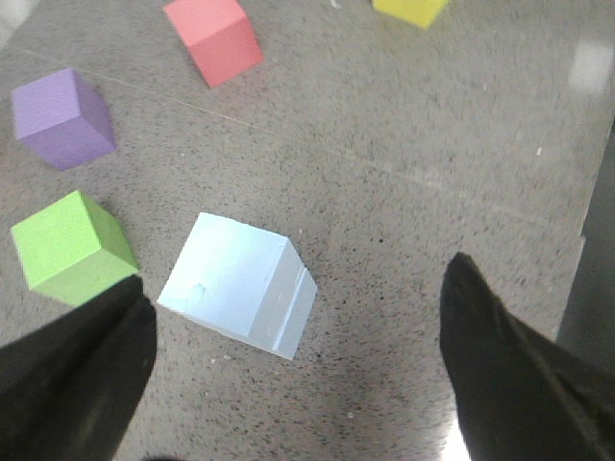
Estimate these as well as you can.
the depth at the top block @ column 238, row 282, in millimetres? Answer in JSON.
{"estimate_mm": 267}
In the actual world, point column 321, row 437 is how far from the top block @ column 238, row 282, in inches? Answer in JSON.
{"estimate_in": 5.8}
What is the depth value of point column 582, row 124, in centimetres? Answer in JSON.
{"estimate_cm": 40.3}
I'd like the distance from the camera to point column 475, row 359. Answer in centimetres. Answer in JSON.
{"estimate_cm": 9.4}
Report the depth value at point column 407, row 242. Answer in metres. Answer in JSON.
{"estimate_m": 0.384}
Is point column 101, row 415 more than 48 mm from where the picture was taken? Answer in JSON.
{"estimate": true}
